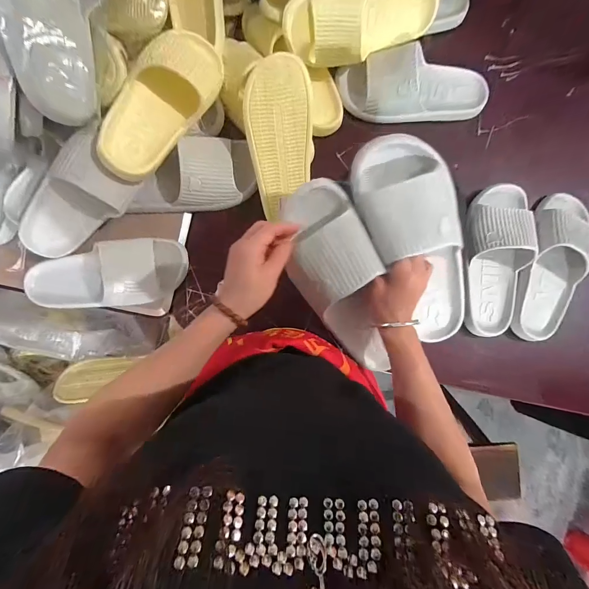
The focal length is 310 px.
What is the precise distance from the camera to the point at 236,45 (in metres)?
0.53

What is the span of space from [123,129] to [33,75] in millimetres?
101

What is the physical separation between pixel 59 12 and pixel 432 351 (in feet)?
3.26

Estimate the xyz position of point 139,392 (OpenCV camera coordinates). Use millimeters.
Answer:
(-151, 95, 299)

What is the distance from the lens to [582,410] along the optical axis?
2.131 feet

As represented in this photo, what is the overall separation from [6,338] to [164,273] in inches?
20.22

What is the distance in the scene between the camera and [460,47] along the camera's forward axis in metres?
0.59

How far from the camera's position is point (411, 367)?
1.214 ft

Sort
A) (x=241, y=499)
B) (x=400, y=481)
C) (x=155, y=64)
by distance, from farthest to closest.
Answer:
1. (x=155, y=64)
2. (x=400, y=481)
3. (x=241, y=499)

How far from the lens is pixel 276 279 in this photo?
0.34m

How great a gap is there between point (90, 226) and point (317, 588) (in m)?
0.54

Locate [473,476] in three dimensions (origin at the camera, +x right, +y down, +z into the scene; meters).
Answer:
(0.191, 0.195, 0.330)

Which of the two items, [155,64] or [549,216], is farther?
[549,216]

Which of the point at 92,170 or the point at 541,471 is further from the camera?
the point at 541,471

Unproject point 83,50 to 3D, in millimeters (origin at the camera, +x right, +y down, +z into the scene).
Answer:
(-265, -306, 386)

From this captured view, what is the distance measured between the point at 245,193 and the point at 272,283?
26.3cm

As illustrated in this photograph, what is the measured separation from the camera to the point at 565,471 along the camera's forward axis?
126.7 cm

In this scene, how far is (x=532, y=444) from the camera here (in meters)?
1.26

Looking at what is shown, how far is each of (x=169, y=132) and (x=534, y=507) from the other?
179.0cm

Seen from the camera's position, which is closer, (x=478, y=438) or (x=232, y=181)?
(x=232, y=181)

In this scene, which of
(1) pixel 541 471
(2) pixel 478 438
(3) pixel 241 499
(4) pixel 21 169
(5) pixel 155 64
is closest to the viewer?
(3) pixel 241 499

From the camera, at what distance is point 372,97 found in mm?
534

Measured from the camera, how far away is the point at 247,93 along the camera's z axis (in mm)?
456
